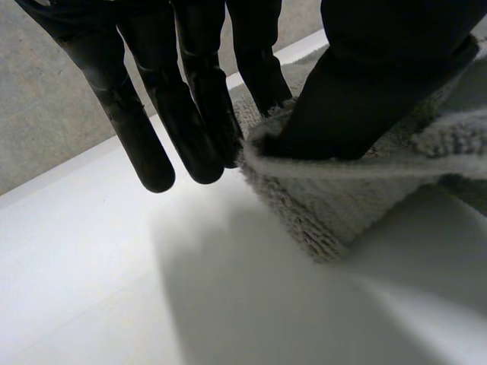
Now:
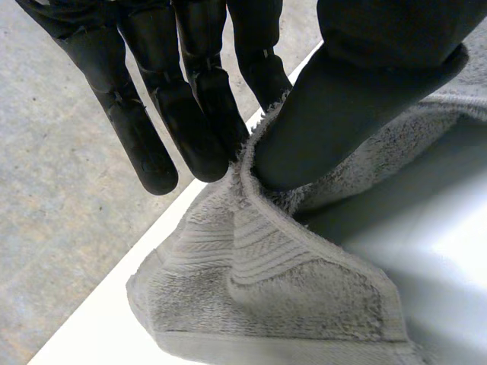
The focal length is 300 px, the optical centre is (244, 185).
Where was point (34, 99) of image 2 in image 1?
out of view
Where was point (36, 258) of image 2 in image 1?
[24, 112]
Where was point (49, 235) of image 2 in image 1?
[41, 95]
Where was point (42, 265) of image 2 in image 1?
[27, 119]
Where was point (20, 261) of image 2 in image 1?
[8, 108]
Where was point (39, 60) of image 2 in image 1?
out of view
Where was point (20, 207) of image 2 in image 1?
[19, 57]
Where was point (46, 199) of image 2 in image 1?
[45, 59]
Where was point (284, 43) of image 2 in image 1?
out of view
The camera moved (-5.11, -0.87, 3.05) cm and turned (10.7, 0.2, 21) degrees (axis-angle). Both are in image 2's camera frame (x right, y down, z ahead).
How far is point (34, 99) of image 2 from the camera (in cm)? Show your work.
Match in image 1: out of view, so can't triangulate
Estimated depth ≈ 53.6 cm
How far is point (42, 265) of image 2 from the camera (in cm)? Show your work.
Match in image 1: (27, 119)
Lens distortion: small
Corrected for the turn = (27, 119) rotated by (-10.7, -0.2, -21) degrees = (26, 257)
Shift in x = 26 - 42 = -16 px
Pixels from centre = 26 - 244 = -218 px
Depth = (focal length · move right - pixels from centre · move ahead) / shift = (300 · (-5.11) - (-218) · 3.05) / (-16) = (-1533 - (-664.9)) / (-16) = -868.1 / (-16) = 54.3 cm
